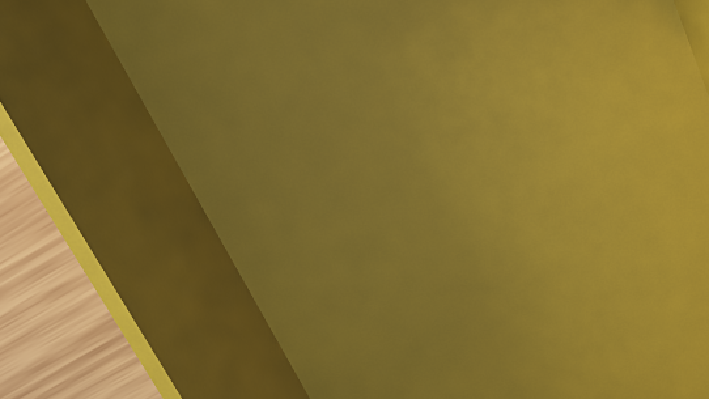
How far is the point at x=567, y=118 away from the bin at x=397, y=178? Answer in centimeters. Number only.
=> 6.5
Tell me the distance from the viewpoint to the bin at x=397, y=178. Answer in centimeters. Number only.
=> 23.5
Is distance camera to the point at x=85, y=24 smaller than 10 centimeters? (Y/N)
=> N
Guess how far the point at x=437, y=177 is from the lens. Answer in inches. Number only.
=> 9.2
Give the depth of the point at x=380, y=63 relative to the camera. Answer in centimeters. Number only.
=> 22.5
